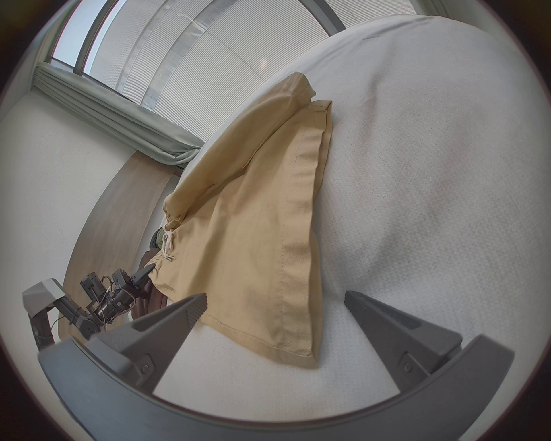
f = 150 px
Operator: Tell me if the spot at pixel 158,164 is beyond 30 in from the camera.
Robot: Yep
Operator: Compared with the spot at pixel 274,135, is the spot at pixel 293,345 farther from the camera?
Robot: Nope
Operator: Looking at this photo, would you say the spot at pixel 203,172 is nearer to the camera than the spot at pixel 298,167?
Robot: Nope
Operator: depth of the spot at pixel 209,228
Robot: 7.3 in
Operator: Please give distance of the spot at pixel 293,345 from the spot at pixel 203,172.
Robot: 9.1 in
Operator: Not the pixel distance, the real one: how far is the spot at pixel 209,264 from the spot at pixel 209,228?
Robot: 1.8 in
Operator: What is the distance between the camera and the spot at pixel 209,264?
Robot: 6.7 in
